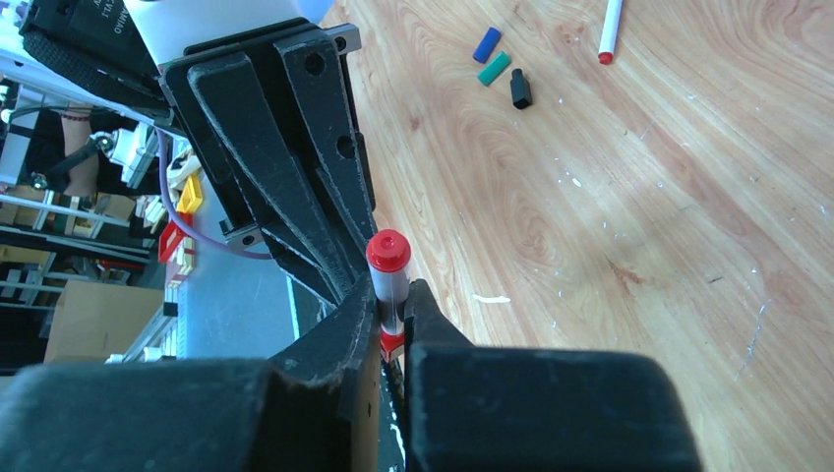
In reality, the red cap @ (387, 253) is 12mm wide.
